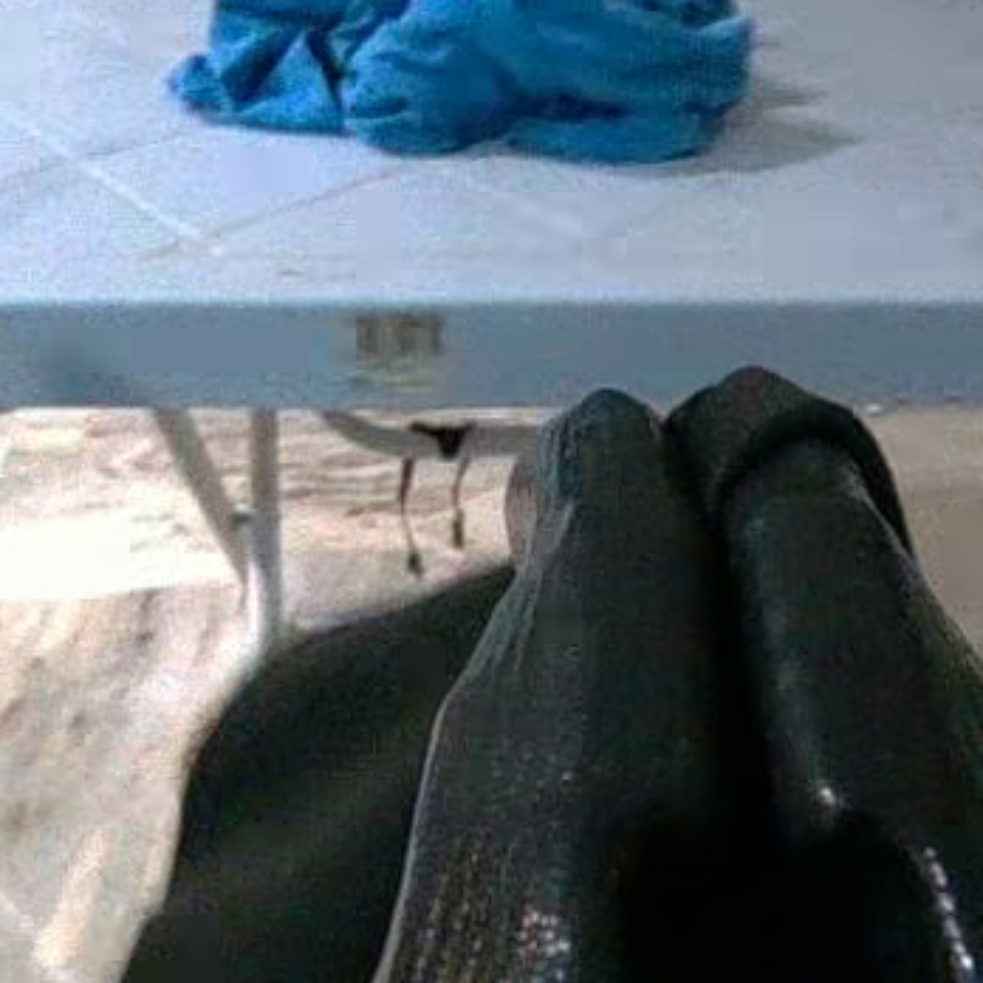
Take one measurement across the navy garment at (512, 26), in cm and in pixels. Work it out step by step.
Physical size ≈ 24.2 cm
Opposite edges: (214, 8), (750, 41)
Apparent size = √((750 - 214)² + (41 - 8)²) = 537 px
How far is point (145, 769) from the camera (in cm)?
108.6
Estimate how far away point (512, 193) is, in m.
0.443
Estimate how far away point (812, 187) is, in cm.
45.8
